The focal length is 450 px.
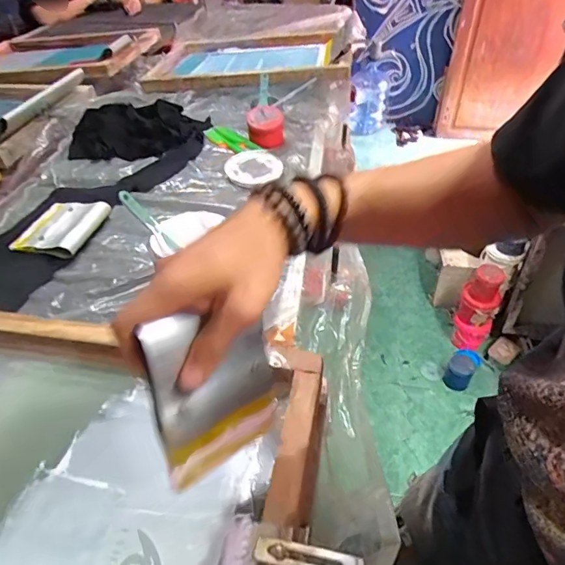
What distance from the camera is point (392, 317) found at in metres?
1.979

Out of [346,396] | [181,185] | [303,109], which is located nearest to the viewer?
[346,396]

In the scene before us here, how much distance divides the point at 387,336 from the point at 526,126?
1.587 m

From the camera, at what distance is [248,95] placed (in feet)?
4.893

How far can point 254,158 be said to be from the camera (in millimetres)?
1115

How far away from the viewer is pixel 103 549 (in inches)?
15.98

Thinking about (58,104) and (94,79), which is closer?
(58,104)

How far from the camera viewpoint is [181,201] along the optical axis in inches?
39.27

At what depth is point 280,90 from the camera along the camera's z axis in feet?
4.540

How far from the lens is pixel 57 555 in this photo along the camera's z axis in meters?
0.403

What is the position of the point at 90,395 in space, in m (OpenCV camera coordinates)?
(-0.231, 0.136, 0.545)

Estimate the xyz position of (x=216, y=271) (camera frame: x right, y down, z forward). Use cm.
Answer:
(-4.3, -0.7, 29.7)

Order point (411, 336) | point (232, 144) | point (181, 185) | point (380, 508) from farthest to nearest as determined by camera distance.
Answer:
point (411, 336) → point (232, 144) → point (181, 185) → point (380, 508)

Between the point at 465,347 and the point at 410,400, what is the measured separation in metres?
0.368

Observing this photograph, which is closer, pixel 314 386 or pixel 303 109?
pixel 314 386

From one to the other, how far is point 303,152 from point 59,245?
607 mm

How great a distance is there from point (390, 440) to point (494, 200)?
1.297m

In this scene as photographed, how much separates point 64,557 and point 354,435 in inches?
14.47

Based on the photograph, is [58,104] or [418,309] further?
[418,309]

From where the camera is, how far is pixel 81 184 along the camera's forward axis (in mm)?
1105

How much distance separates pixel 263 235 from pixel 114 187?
86.1 centimetres

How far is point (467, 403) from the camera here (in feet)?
5.348

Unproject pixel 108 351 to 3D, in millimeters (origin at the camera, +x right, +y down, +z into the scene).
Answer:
(-210, 83, 548)
